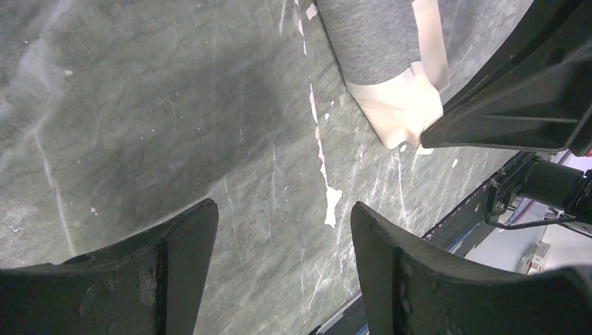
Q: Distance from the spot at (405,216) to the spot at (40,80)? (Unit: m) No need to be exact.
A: They're about 0.29m apart.
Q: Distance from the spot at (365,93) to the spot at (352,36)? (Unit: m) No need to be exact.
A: They're about 0.04m apart.
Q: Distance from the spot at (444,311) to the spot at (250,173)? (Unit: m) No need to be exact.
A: They're about 0.13m apart.
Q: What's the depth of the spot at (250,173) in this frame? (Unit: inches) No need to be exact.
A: Maybe 7in.
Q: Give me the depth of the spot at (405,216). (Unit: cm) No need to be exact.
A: I'd estimate 30cm.
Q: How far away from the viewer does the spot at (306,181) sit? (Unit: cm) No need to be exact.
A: Somewhere near 20cm.
